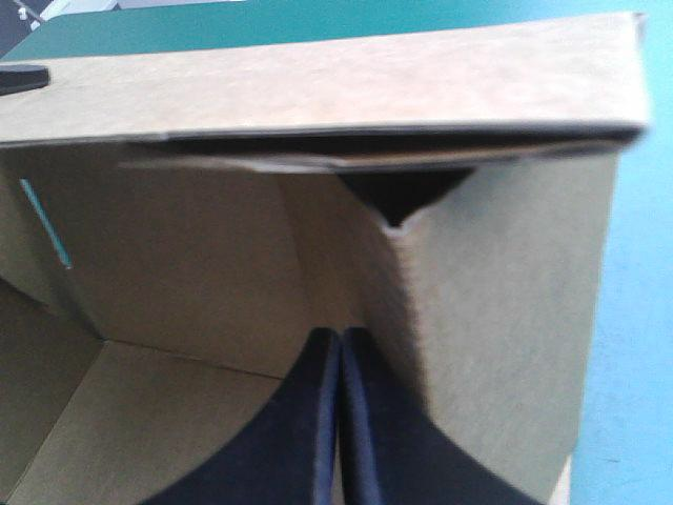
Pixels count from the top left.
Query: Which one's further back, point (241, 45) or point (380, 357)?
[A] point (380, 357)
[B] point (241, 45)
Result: B
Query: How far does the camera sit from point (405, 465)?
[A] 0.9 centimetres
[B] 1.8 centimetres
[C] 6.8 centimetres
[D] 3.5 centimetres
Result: C
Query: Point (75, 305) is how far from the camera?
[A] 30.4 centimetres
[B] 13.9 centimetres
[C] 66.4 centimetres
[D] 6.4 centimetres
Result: A
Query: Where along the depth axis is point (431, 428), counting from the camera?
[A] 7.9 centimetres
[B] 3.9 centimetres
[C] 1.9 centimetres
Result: A
